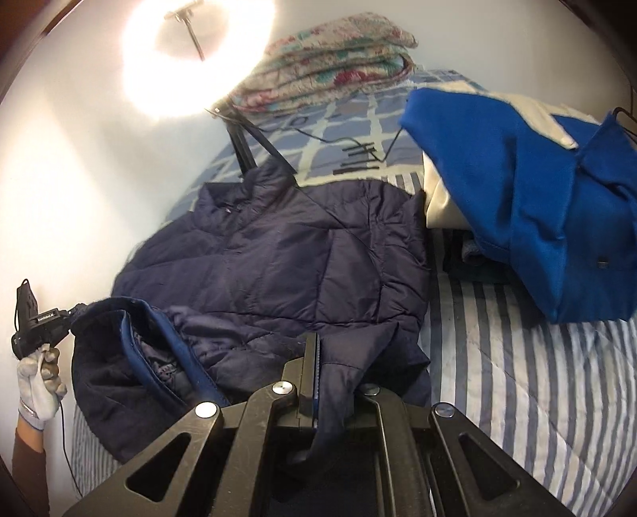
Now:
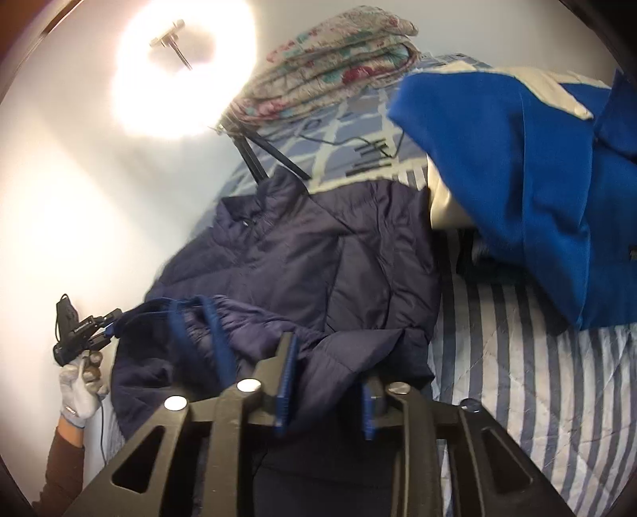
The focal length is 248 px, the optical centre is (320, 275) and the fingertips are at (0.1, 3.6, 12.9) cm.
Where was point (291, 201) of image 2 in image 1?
[281, 191]
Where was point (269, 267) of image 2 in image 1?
[259, 251]
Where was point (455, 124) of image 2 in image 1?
[459, 139]
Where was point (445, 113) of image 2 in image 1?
[450, 129]
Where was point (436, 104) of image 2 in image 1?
[443, 119]
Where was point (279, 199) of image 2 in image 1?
[269, 189]
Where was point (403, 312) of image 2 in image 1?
[395, 300]
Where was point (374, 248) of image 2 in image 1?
[365, 242]
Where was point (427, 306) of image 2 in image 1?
[419, 295]
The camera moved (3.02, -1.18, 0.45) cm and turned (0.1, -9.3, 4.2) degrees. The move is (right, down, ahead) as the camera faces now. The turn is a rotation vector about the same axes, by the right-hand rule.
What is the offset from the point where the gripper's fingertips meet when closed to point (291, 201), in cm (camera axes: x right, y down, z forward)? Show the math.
Match in image 1: (281, 191)
Lens distortion: too large to triangulate
Depth ≈ 32.9 cm
Right of the camera ≈ -4.0 cm
Down from the camera ≈ -10.2 cm
Offset = (right, down, depth) - fingertips = (-4.0, -10.2, 32.9) - (0.1, 3.6, 12.9) = (-4.1, -13.8, 20.0) cm
If I closed now, would that point be between the fingertips? no
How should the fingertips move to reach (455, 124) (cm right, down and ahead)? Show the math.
Match in image 1: (459, 139)
Lens distortion: too large to triangulate
Depth ≈ 12.4 cm
Right of the camera ≈ 9.0 cm
Down from the camera ≈ -10.1 cm
Offset = (right, down, depth) - fingertips = (9.0, -10.1, 12.4) - (0.1, 3.6, 12.9) = (8.9, -13.7, -0.5) cm
If I closed now, would that point be between the fingertips? no
